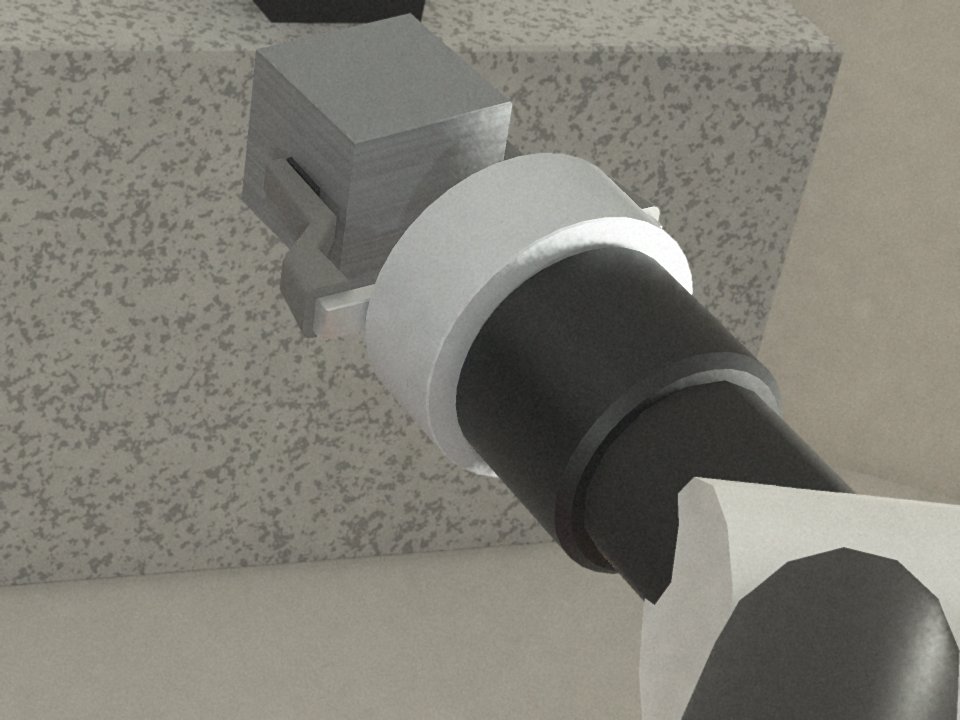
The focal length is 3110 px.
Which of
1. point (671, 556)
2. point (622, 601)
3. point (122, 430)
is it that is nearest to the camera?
point (671, 556)

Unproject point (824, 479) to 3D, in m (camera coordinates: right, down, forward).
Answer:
(0.082, 0.028, 0.739)

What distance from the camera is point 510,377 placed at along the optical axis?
2.542 ft

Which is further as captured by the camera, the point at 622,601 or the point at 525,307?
the point at 622,601

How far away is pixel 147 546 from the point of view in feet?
9.624

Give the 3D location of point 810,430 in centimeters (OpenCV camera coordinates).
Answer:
(36.2, 7.7, 340.5)

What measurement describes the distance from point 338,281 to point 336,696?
206.5 centimetres

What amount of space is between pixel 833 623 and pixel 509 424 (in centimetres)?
17.5

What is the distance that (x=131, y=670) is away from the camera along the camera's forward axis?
9.241 ft

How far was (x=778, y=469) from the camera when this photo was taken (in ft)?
2.421

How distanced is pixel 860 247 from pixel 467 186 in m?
2.532

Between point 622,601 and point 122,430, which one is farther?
point 622,601

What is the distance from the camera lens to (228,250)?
2795 mm

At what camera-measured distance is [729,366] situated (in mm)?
764

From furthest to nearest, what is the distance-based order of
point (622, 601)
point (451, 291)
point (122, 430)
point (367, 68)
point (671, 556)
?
point (622, 601)
point (122, 430)
point (367, 68)
point (451, 291)
point (671, 556)

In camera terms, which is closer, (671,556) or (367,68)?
(671,556)

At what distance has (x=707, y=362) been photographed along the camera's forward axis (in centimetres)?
76.0

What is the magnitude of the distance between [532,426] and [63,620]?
2144 mm

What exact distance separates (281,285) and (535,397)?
0.300ft

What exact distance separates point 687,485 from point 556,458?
0.134 feet

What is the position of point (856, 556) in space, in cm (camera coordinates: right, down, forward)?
(8.4, 4.4, 69.6)

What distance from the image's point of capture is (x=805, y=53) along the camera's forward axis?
295.9cm

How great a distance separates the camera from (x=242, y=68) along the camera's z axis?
2701mm
